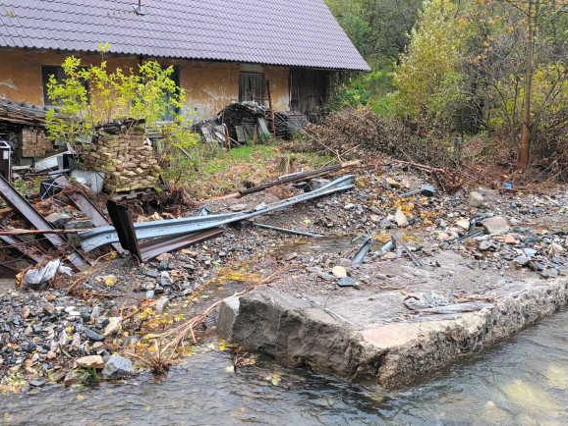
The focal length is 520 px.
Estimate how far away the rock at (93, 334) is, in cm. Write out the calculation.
Opposite edges: (79, 328), (102, 340)
Actual span: about 25.7 cm
Span in pixels = sqrt((102 - 79)^2 + (340 - 328)^2) = 26 px
Distance = focal length * actual span / span in pixels = 520 * 25.7 / 26 = 514.0 cm
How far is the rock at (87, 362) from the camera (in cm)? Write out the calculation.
Opposite edges: (74, 362), (104, 362)
Actual span: about 26.5 cm
Span in pixels = 104 - 74 = 30 px
Distance = focal length * actual span / span in pixels = 520 * 26.5 / 30 = 459.3 cm
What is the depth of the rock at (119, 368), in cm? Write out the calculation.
Opposite edges: (102, 370), (134, 370)
Actual span: about 28.0 cm
Span in pixels = 134 - 102 = 32 px
Distance = focal length * actual span / span in pixels = 520 * 28.0 / 32 = 455.0 cm
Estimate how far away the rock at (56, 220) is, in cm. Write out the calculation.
Opposite edges: (45, 217), (71, 219)
Actual span: about 37.6 cm
Span in pixels = sqrt((71 - 45)^2 + (219 - 217)^2) = 26 px
Distance = focal length * actual span / span in pixels = 520 * 37.6 / 26 = 752.0 cm
